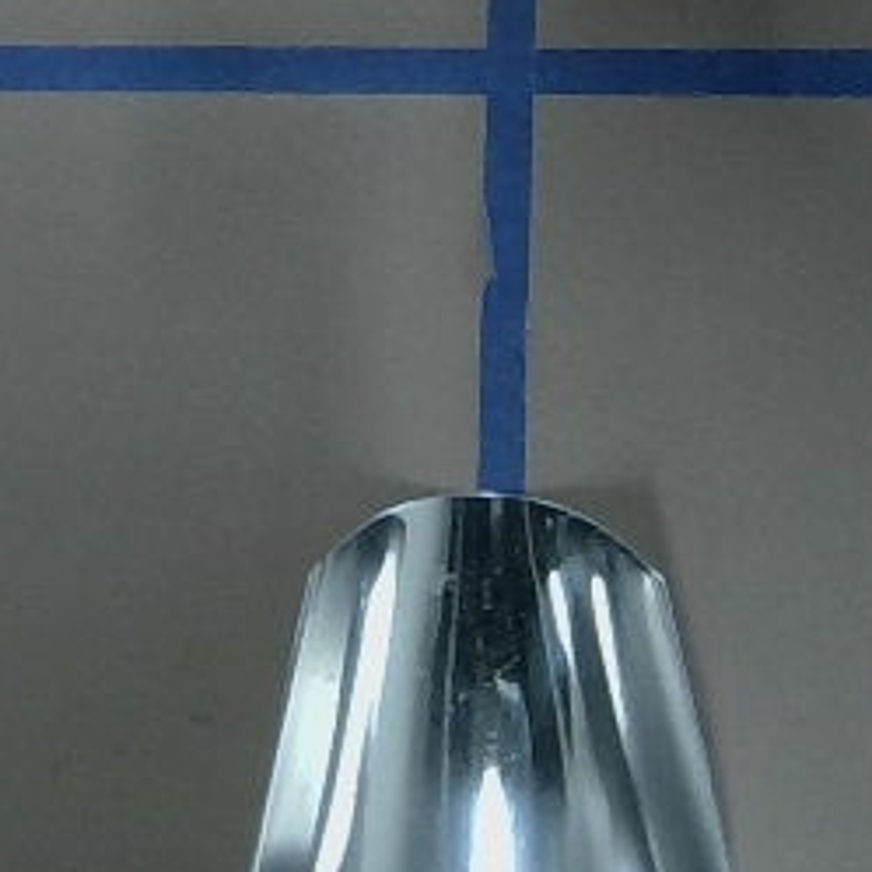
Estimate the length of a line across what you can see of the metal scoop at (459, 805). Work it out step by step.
Actual size ≈ 8.9 cm
Edge pixels: (267, 805), (716, 805)
Size in pixels = 716 - 267 = 449 px
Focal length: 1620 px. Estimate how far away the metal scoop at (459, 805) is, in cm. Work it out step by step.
Depth = focal length · actual size / size in pixels = 1620 · 8.9 / 449 = 32.1 cm
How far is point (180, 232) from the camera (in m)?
0.352
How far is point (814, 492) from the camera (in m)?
0.339
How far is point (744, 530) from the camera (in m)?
0.340
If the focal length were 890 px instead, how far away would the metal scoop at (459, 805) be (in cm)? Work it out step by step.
Depth = focal length · actual size / size in pixels = 890 · 8.9 / 449 = 17.6 cm
